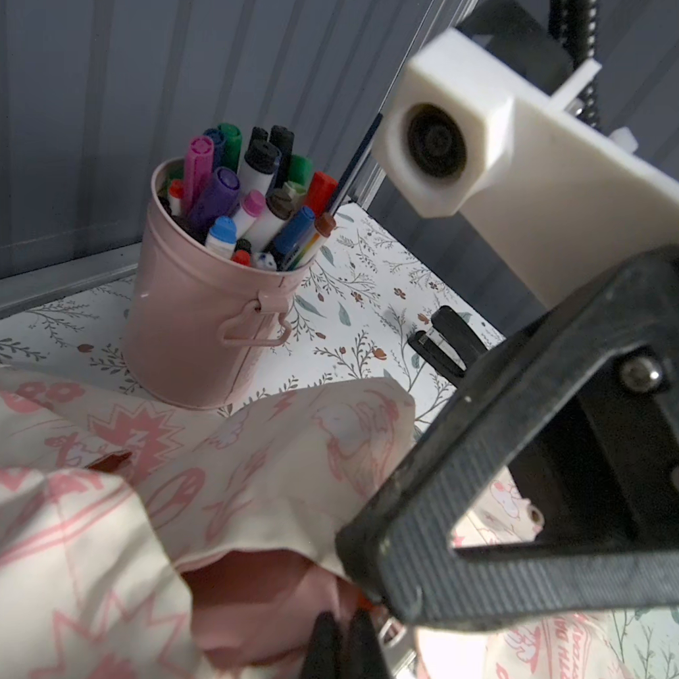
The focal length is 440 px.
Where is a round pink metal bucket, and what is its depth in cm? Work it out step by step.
Pixel: (211, 307)
Opposite edges: (137, 275), (292, 302)
Apparent size = sqrt((292 - 137)^2 + (302 - 275)^2) = 157 px
True size ≈ 8.8 cm
Depth = focal length * true size / apparent size = 440 * 8.8 / 157 = 24.7 cm
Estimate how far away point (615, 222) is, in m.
0.10
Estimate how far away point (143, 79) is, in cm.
29.2
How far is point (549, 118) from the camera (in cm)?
9.3
